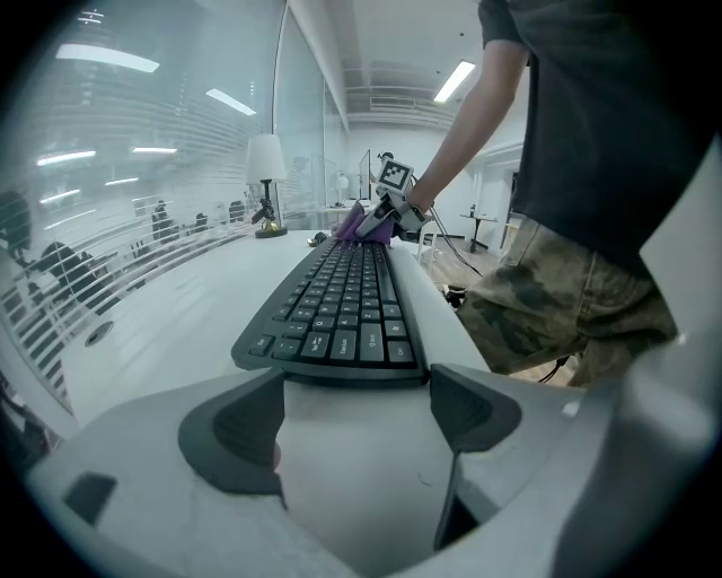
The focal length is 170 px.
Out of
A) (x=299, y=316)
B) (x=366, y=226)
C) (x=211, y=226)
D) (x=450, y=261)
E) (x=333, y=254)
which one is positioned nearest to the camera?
(x=299, y=316)

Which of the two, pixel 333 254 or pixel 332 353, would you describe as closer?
pixel 332 353

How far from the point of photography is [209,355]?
0.391 ft

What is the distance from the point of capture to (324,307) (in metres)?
0.153

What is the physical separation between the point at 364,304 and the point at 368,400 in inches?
3.34

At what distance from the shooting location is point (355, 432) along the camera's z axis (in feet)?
0.259

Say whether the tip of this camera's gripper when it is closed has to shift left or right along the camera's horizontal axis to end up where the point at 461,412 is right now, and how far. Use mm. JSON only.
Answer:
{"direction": "right", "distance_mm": 32}

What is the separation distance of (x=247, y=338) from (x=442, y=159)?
0.424 m

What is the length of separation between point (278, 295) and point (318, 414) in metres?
0.123

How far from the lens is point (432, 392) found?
7.9 cm

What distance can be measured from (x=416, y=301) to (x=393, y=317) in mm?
71

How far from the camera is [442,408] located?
0.067 metres

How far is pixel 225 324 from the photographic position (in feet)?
0.517

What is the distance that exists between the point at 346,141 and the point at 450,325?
14.334 ft

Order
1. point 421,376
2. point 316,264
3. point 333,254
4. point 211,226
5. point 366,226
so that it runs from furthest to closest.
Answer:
point 211,226, point 366,226, point 333,254, point 316,264, point 421,376

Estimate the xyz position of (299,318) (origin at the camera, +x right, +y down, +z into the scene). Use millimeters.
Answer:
(-51, 27, 138)

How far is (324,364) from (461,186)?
196.37 inches

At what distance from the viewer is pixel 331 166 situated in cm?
192.4

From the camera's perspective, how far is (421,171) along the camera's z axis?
3.401 m

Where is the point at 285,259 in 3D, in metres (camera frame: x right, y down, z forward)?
(-0.163, -0.061, 0.354)

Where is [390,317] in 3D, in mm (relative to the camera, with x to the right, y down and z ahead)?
(27, 27, 146)

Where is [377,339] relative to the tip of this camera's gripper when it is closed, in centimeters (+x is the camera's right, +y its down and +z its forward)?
(0.4, -1.5, 1.2)

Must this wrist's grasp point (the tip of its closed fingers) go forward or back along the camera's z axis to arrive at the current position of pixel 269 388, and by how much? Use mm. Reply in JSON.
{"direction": "back", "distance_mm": 48}

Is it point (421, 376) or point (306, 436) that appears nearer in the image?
point (306, 436)

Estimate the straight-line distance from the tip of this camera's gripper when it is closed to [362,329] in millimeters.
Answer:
30

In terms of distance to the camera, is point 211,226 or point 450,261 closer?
point 211,226

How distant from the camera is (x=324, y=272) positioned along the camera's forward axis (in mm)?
226
